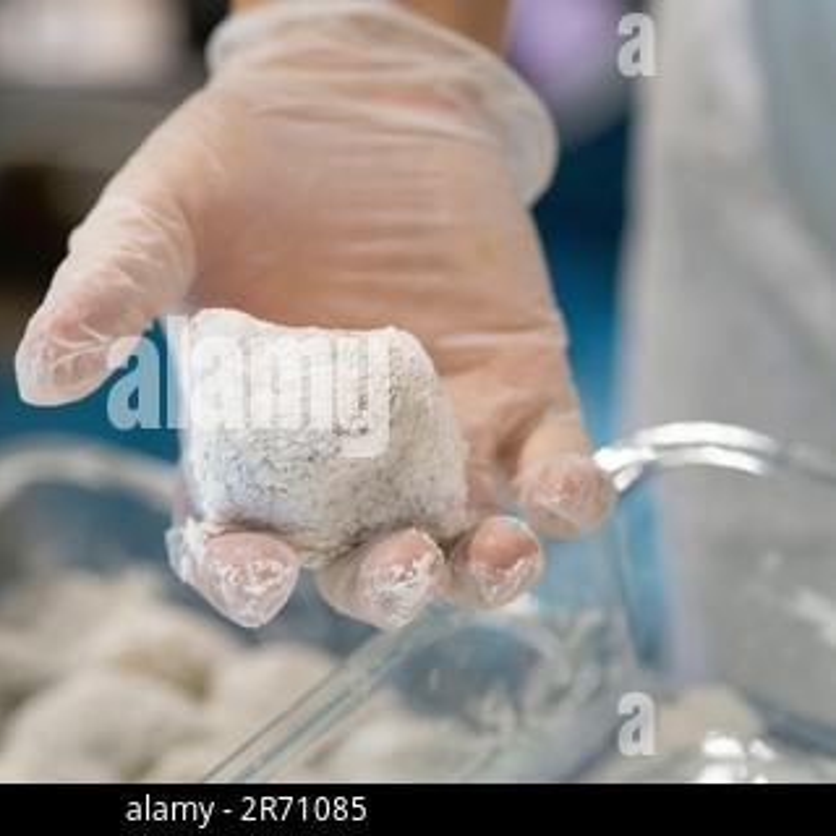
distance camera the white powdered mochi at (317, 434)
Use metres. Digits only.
0.607

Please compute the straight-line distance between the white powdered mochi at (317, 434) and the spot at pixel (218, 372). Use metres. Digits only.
0.025

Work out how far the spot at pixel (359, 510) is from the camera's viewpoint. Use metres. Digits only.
0.617

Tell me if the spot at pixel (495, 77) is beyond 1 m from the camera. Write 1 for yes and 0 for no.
0

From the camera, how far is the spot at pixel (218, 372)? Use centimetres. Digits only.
61.1

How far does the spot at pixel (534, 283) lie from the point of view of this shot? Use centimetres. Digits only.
66.9

